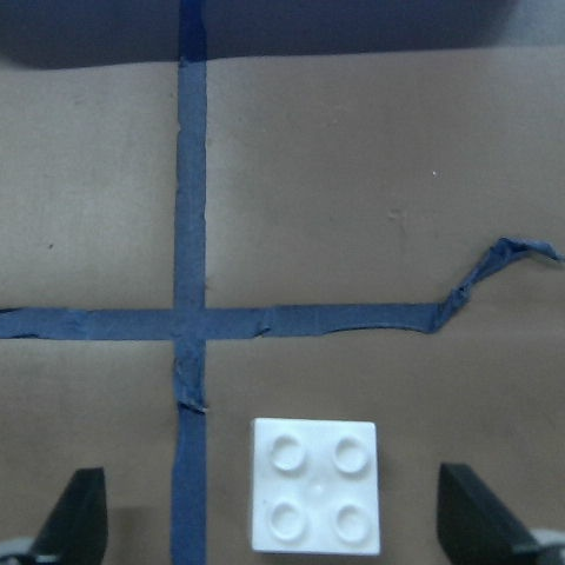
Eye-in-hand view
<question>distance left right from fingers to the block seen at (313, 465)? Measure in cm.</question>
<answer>1.1 cm to the right</answer>
